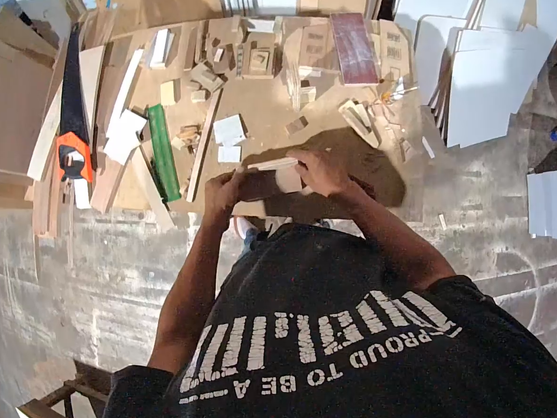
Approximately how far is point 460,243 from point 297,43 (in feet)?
4.45

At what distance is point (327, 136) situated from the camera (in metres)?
0.65

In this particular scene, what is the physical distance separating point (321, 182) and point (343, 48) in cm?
35.4

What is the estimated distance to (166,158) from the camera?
670 millimetres

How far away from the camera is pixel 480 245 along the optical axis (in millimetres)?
1367

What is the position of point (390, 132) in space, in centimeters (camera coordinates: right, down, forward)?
(26.3, -18.0, 63.6)

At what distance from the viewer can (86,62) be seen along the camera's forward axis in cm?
61.2

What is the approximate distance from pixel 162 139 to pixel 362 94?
1.648ft

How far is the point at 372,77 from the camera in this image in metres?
0.61

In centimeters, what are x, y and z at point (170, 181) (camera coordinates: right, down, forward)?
(-26.1, -6.5, 66.7)

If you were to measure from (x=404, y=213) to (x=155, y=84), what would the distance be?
0.71m

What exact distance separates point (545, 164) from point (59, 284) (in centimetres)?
350.5

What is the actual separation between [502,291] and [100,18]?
95.75 inches

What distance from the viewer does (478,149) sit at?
4.558ft

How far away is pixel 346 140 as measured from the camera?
65.3cm

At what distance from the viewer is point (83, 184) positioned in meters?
0.66

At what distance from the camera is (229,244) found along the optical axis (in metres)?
1.54

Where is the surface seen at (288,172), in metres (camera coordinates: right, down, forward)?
(0.021, -0.078, 0.613)
